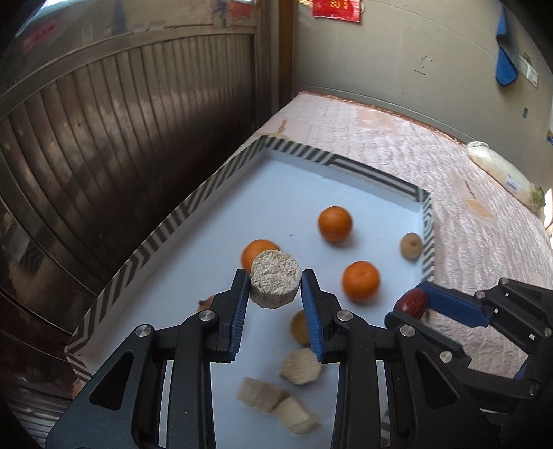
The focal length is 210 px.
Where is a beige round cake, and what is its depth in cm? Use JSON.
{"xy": [275, 278], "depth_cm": 11.3}
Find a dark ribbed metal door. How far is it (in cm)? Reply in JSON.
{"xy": [121, 145], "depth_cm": 21.3}
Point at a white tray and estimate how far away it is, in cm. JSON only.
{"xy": [297, 180], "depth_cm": 25.3}
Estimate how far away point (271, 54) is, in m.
0.51
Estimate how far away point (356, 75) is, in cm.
56.7
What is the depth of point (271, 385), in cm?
9.6
